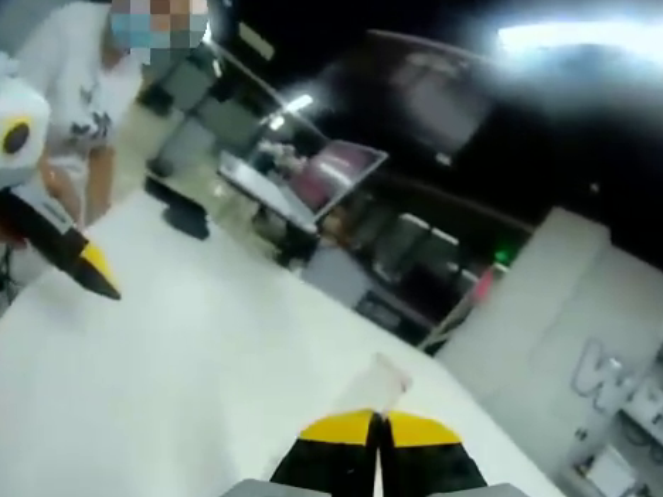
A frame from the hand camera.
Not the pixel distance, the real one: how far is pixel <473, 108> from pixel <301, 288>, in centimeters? 59.2 centimeters
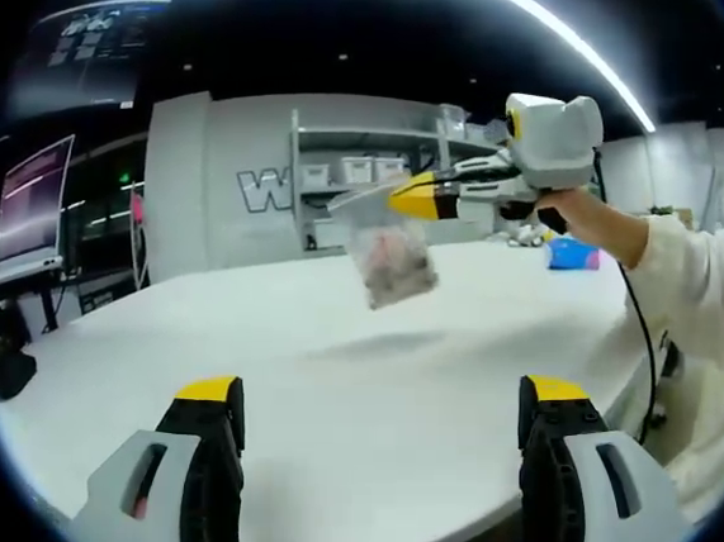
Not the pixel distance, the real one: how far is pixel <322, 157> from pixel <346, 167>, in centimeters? 61.1 centimeters
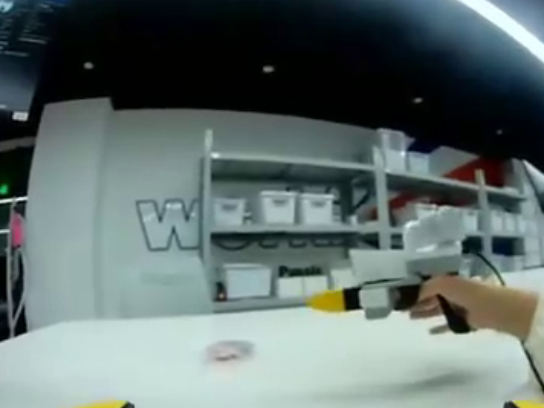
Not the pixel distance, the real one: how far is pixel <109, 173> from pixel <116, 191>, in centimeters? 19.9 centimeters
